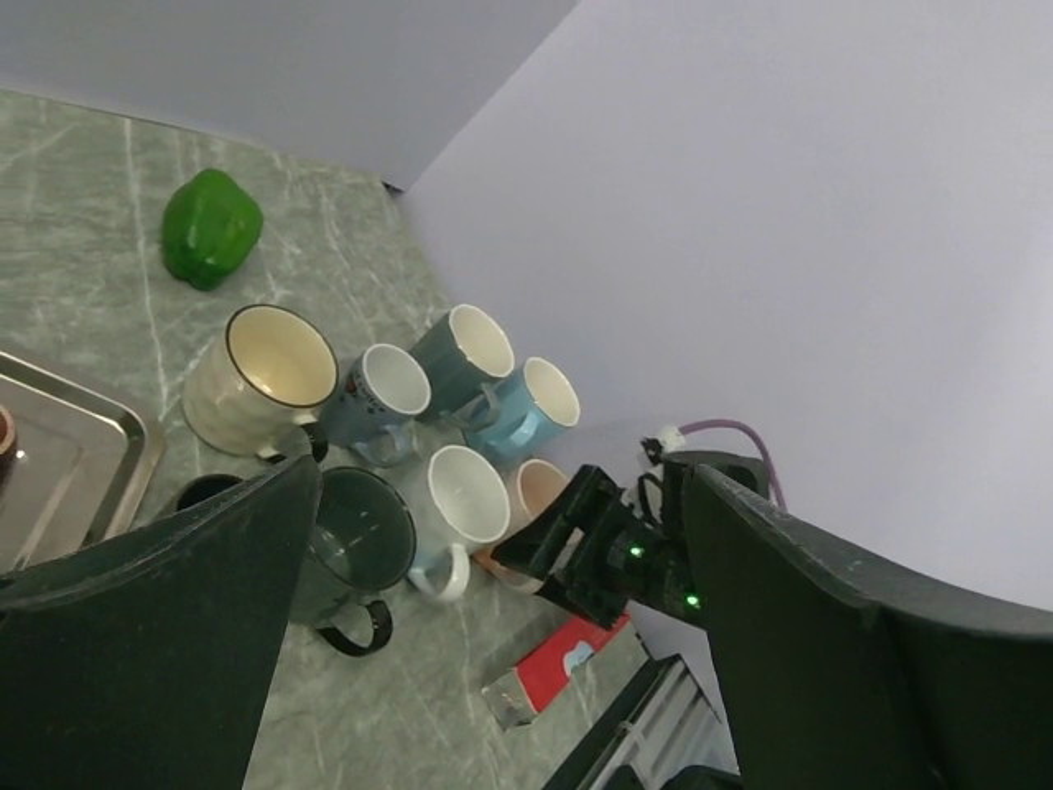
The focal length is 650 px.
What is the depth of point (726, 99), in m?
0.672
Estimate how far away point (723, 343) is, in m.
0.706
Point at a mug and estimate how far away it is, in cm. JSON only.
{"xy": [265, 374], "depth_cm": 46.5}
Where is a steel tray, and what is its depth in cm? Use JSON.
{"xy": [89, 443], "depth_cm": 42.2}
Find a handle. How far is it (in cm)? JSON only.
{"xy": [379, 609], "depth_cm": 42.4}
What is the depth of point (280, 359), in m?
0.488
